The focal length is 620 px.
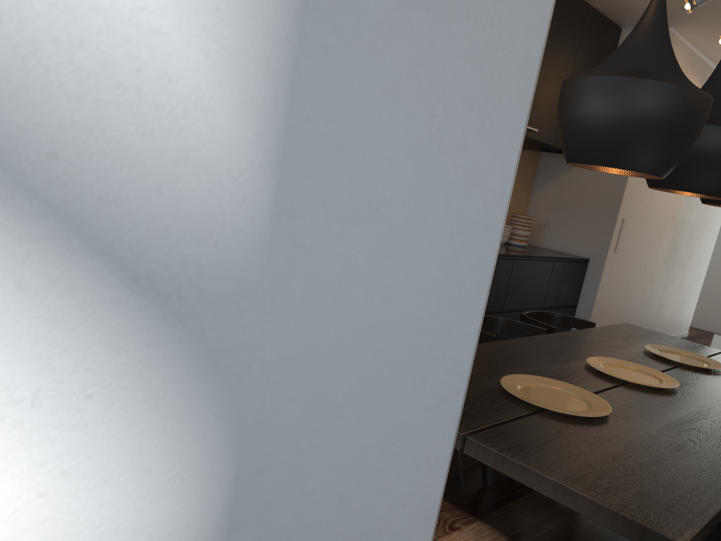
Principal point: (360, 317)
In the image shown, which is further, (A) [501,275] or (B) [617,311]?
(B) [617,311]

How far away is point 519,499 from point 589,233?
3.33m

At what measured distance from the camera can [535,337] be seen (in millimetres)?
2904

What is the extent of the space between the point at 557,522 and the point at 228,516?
2.70 metres

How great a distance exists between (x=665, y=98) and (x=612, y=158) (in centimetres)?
19

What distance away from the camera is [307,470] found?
0.23 m

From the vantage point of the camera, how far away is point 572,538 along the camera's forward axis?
2525 mm

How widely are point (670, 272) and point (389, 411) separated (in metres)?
7.20

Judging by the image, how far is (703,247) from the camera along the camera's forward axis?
720 centimetres

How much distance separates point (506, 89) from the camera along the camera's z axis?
0.84 feet

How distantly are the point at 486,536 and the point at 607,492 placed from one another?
111 centimetres

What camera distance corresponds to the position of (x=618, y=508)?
4.42ft

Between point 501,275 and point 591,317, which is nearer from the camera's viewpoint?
point 501,275

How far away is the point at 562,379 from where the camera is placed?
2.28 metres

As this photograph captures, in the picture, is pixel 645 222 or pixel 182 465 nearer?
pixel 182 465

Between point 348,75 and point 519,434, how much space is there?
5.21 feet

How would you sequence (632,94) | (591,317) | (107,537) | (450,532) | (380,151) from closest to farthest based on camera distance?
(107,537) → (380,151) → (632,94) → (450,532) → (591,317)

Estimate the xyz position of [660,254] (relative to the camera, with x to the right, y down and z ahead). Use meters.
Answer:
(3.01, -0.63, 6.25)

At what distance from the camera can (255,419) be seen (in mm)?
208

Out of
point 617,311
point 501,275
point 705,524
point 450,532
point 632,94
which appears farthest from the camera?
point 617,311

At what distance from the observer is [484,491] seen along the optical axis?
9.16 feet

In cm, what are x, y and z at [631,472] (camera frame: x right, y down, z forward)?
(68, 39, 155)

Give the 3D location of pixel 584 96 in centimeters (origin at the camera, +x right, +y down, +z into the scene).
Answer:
(61, -60, 170)
